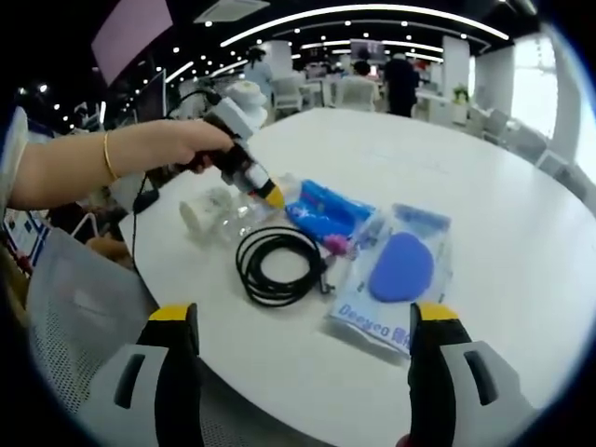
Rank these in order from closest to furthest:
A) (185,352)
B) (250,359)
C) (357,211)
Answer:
(185,352), (250,359), (357,211)

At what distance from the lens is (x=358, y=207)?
27.4 centimetres

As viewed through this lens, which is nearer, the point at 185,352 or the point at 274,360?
the point at 185,352

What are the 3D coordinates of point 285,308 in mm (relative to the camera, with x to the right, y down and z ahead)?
(-19, 101, 208)

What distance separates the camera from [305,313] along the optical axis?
0.20m

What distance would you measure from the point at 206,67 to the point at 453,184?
5.82m

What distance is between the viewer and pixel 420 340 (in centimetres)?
6.7

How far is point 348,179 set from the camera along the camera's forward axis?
0.40 m

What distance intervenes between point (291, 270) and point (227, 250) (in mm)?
109

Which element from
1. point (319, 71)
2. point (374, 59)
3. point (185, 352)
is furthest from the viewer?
point (319, 71)

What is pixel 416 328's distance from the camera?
2.99 inches

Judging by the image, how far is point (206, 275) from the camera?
0.25m

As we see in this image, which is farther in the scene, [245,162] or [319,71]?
[319,71]

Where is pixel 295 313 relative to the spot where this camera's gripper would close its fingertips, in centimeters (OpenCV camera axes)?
(-1.8, 4.9, 7.5)

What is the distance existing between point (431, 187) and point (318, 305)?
33.7cm

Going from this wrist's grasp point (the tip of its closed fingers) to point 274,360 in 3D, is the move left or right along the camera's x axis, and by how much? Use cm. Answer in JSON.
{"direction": "left", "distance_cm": 4.0}

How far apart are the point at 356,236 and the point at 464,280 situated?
171mm

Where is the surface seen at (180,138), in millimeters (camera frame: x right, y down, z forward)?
(-134, -90, 174)

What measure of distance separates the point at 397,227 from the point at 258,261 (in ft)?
0.66

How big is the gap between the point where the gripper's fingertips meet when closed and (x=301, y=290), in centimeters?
8.2

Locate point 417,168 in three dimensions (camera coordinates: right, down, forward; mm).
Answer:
(285, -128, 416)

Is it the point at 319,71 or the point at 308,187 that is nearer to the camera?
the point at 308,187

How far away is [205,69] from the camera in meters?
3.61

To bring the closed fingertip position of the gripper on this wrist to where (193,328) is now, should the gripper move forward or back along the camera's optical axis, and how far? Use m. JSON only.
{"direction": "back", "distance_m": 0.047}

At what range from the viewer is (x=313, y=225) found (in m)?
0.29

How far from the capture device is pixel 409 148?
0.51 metres

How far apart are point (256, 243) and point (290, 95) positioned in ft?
9.53
